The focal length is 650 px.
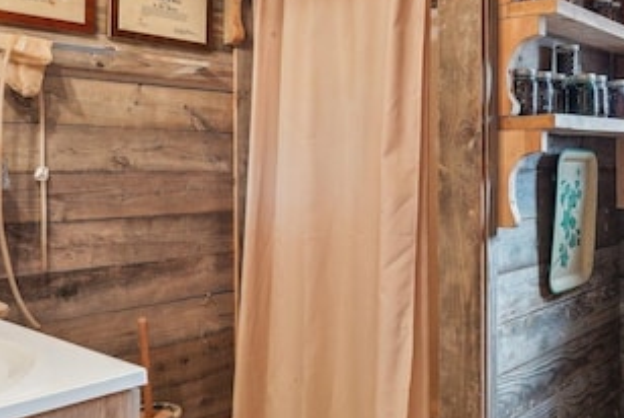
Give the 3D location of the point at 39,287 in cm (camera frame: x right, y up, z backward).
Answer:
(-75, -21, -202)

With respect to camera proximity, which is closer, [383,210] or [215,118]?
[383,210]

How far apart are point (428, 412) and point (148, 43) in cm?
144

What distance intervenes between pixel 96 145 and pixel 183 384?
2.79 ft

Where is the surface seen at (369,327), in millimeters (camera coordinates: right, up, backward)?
(186, -358, -2033)

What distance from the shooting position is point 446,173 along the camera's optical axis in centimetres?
172

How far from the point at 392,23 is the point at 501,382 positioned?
106 cm

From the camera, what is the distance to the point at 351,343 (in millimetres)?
2077

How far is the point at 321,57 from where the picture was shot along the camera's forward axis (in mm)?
2114

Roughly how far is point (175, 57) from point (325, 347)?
1.08m

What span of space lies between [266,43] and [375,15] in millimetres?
498

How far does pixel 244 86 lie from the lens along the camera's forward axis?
239cm

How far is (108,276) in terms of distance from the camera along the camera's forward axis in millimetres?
2152

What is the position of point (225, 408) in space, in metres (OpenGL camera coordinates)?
(-0.29, -0.70, -2.46)

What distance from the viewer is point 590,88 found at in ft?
5.89

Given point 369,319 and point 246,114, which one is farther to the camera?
point 246,114

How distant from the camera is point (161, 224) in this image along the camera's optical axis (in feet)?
7.38

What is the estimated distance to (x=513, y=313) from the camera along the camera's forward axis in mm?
1829

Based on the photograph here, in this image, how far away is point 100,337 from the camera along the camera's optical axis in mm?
2143

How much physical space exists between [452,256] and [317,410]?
78 centimetres

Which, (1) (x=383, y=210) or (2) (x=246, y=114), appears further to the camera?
(2) (x=246, y=114)
